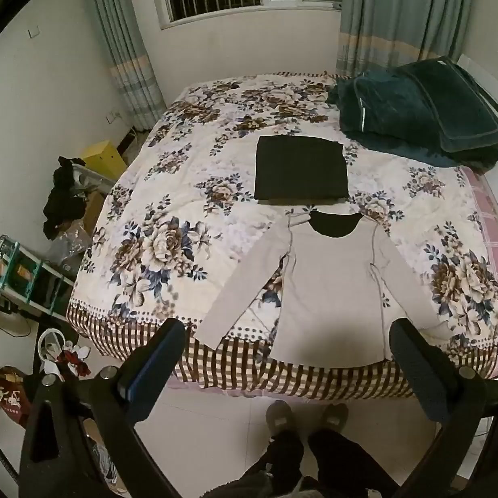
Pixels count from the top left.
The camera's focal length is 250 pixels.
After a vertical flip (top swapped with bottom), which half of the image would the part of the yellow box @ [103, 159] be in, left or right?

left

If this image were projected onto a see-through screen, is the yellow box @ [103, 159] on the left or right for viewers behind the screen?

right

